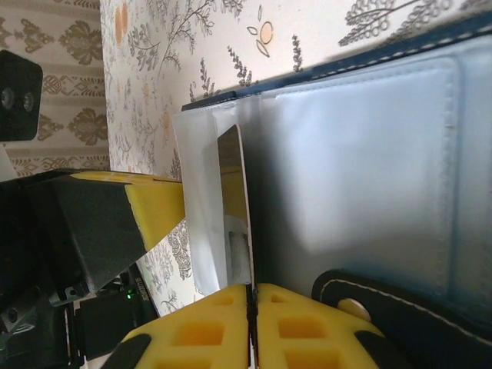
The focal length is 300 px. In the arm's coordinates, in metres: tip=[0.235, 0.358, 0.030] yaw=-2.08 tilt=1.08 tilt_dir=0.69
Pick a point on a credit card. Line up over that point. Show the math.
Credit card: pixel (244, 193)
Where the gripper would land: (298, 284)
Gap right in the picture ≈ -0.010 m
Gap up in the picture ≈ 0.032 m
Picture right, in the arm's axes = (cos(yaw), sin(yaw)) = (cos(-2.08), sin(-2.08)) = (-0.487, -0.873)
Picture up, in the arm's axes = (-sin(yaw), cos(yaw)) = (0.873, -0.487)
Move = gap right × picture right + gap up × picture up = -0.010 × (-0.487, -0.873) + 0.032 × (0.873, -0.487) = (0.033, -0.007) m
Goal = tip + move = (0.235, 0.358) + (0.033, -0.007) = (0.268, 0.351) m
Distance to move = √(0.033² + (-0.007)²) = 0.034 m
Already lined up (within 0.02 m)? 0.034 ≥ 0.02, so no
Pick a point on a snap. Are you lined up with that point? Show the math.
Snap: pixel (354, 309)
Where the gripper would land: (298, 284)
Gap right in the picture ≈ 0.029 m
Gap up in the picture ≈ 0.006 m, after correcting for the viewing angle (in raw pixels, the point is below the landing spot)
Picture right, in the arm's axes = (cos(yaw), sin(yaw)) = (cos(-2.08), sin(-2.08)) = (-0.487, -0.873)
Picture up, in the arm's axes = (-sin(yaw), cos(yaw)) = (0.873, -0.487)
Move = gap right × picture right + gap up × picture up = 0.029 × (-0.487, -0.873) + 0.006 × (0.873, -0.487) = (-0.009, -0.028) m
Goal = tip + move = (0.235, 0.358) + (-0.009, -0.028) = (0.226, 0.330) m
Distance to move = √((-0.009)² + (-0.028)²) = 0.029 m
Lined up (within 0.02 m)? 0.029 ≥ 0.02, so no
